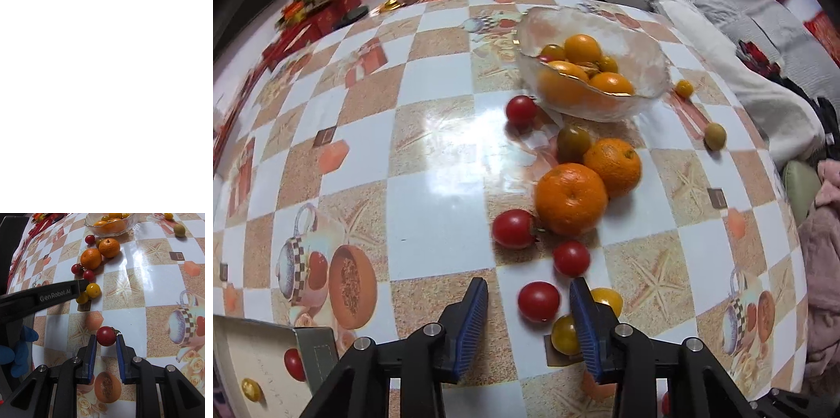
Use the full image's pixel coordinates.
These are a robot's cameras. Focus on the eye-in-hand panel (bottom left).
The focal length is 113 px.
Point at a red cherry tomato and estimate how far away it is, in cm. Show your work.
Pixel: (106, 335)
Opposite edges: (101, 345), (111, 326)
Apparent size = sqrt((111 - 101)^2 + (345 - 326)^2) = 21 px
Real size: about 2.2 cm
Distance = focal length * real size / apparent size = 113 * 2.2 / 21 = 11.8 cm
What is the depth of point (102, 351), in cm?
15.1
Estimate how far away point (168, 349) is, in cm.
11.9
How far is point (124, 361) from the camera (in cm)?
7.3
